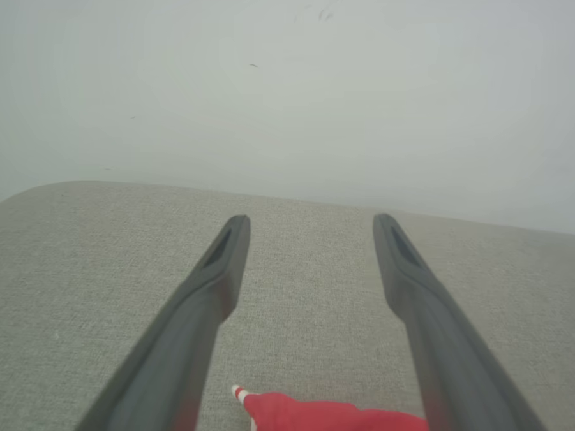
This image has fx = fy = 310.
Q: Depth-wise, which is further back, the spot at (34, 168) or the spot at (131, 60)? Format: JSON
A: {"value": "spot at (34, 168)"}
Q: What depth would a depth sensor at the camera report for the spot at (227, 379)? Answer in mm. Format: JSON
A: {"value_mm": 227}
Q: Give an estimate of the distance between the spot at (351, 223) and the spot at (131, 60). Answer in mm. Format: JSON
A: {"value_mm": 457}
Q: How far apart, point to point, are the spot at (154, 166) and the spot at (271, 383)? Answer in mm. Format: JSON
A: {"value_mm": 524}
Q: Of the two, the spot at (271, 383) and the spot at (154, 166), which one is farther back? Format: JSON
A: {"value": "spot at (154, 166)"}
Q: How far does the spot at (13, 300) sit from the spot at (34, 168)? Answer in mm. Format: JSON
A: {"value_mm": 495}
